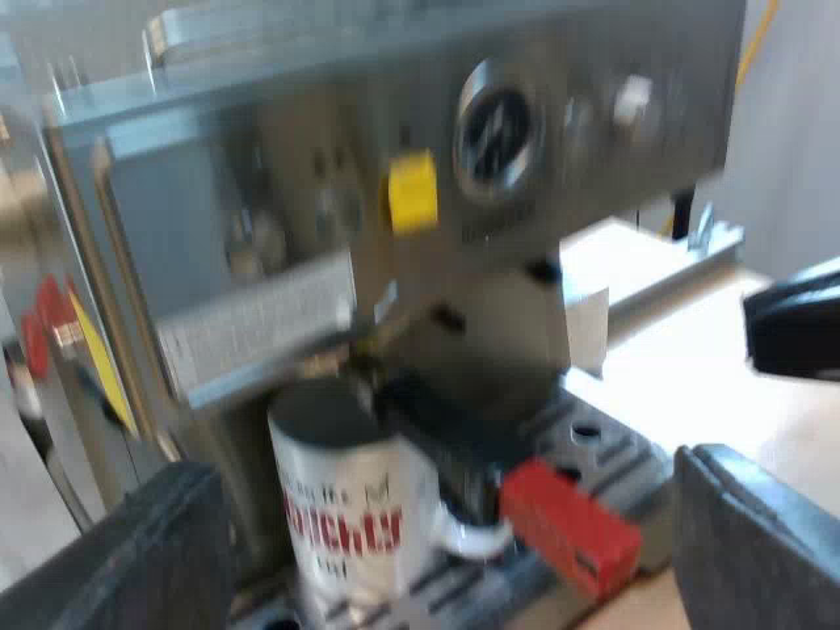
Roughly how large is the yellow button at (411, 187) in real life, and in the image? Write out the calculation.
Physical size ≈ 2.7 cm
Endpoints: (409, 155), (415, 229)
Size in the image = √((415 − 409)² + (229 − 155)²) = 74 px
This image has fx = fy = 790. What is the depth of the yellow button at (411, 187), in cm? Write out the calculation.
Depth = focal length × physical size / size in the image = 790 × 2.7 / 74 = 28.8 cm
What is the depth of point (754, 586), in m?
0.09
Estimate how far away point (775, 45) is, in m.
1.39
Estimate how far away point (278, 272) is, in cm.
25.7
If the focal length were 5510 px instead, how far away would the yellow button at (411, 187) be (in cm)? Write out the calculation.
Depth = focal length × physical size / size in the image = 5510 × 2.7 / 74 = 201.0 cm
